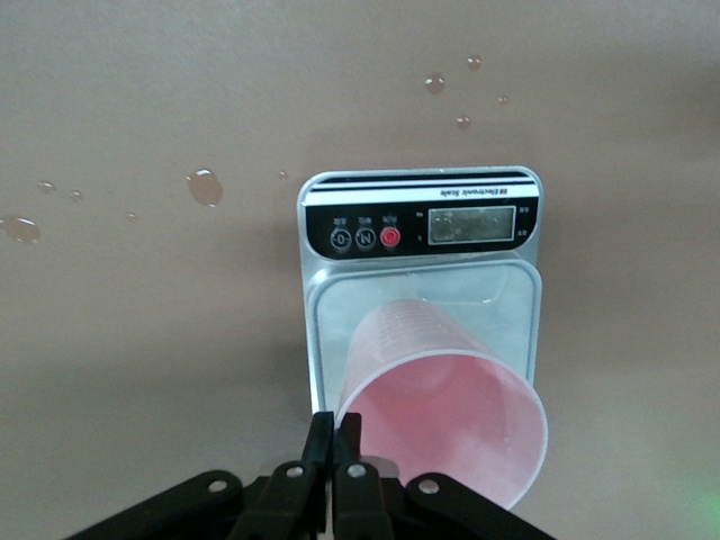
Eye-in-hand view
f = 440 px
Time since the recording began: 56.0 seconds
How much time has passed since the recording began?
56.0 seconds
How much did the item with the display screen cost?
I can't tell its price from the photo.
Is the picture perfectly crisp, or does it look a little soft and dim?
It looks a little soft and dim, though the main objects are still clear.
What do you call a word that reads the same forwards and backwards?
It is called a palindrome.
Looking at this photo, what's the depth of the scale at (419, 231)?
26.2 cm.
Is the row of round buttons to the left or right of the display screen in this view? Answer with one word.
Left
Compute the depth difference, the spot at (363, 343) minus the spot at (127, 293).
-6.4 cm.
